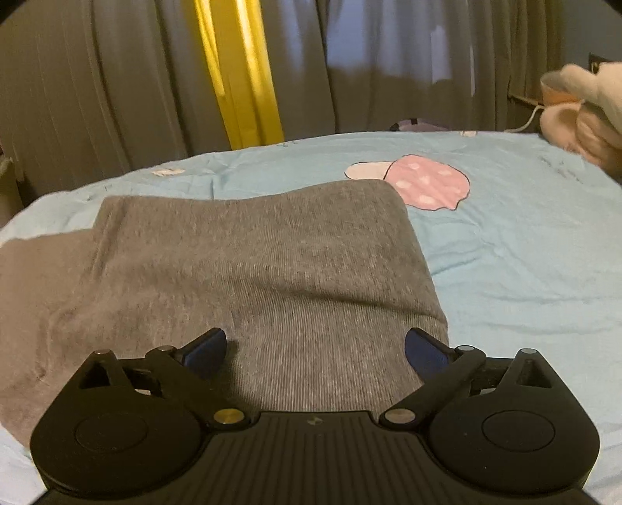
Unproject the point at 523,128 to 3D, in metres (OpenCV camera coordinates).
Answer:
(0.804, -0.528, 0.820)

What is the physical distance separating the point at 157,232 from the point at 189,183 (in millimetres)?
180

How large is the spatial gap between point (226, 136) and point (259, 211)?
1.04 m

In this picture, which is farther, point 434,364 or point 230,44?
point 230,44

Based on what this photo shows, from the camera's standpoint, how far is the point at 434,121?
3.508 ft

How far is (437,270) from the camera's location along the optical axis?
0.646ft

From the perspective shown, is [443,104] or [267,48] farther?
[443,104]

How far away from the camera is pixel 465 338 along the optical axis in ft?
0.51

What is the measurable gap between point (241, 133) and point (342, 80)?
0.45 meters

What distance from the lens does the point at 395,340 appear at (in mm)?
136

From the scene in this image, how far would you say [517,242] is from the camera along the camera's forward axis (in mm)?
207

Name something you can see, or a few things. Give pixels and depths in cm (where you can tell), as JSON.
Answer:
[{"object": "yellow curtain strip", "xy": [240, 77], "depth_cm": 91.1}, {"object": "pink plush toy", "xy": [583, 116]}, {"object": "light blue bed sheet", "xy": [525, 248], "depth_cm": 20.2}]

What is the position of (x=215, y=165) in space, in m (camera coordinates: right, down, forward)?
(-0.157, -0.155, 0.415)

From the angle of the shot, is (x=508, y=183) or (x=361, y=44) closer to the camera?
(x=508, y=183)

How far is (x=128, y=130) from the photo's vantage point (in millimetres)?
947

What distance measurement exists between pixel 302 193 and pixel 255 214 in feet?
0.11

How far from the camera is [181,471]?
3.8 cm

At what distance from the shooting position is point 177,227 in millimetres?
213
